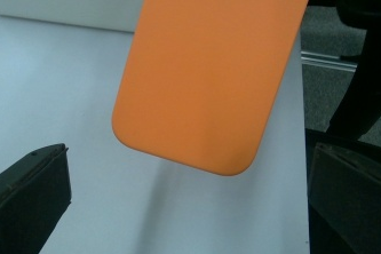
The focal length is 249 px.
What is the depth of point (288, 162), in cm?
20.0
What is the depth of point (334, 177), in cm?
7.0
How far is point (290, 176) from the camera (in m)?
0.194
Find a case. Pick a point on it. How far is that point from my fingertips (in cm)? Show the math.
Where the fingertips would meet: pixel (183, 153), depth: about 11.4 cm
Case: pixel (206, 86), depth: about 12.1 cm
Forward = object depth - fingertip depth = 12.1 - 11.4 = 0.7 cm
Right of the fingertips: about 1.2 cm
Down from the fingertips: about -3.2 cm
Total distance = sqrt(forward^2 + right^2 + down^2) = sqrt(0.7^2 + 1.2^2 + (-3.2)^2) = 3.5 cm
